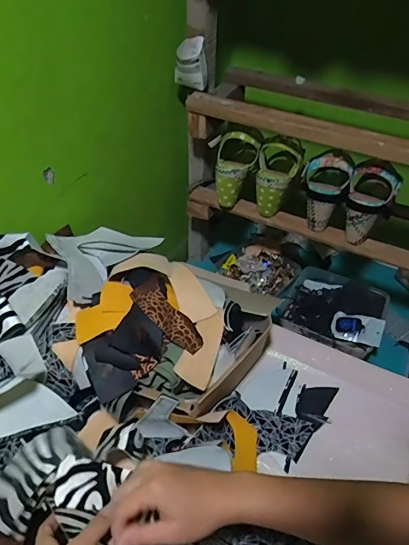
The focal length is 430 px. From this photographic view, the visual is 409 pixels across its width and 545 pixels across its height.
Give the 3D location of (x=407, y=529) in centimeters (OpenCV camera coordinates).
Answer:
(18.0, 22.8, 37.9)

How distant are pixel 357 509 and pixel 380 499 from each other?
23 mm

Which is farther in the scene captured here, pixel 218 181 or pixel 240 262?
pixel 240 262

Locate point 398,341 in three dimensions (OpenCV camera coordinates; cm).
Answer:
(41.1, 14.5, 90.8)

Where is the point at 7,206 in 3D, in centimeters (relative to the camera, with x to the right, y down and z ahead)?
(-26.7, -8.9, 58.0)

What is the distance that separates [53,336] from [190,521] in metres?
0.314

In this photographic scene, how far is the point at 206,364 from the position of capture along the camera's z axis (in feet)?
1.868

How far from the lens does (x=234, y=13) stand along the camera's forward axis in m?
1.030

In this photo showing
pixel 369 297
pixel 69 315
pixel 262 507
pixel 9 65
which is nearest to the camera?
pixel 262 507

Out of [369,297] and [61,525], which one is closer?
[61,525]

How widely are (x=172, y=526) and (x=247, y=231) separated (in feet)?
2.992

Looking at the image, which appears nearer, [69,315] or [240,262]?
[69,315]

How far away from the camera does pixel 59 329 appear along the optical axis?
1.944 ft

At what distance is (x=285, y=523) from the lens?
390mm

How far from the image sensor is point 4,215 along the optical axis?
1.906ft

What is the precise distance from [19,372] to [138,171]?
520mm

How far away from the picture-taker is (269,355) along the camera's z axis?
28.66 inches

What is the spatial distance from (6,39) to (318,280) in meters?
0.763

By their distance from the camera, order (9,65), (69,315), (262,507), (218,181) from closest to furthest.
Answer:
(262,507), (9,65), (69,315), (218,181)

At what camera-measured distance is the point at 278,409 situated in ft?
2.131

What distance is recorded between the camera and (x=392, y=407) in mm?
671

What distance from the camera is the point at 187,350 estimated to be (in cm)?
56.5

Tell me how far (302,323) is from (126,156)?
19.77 inches
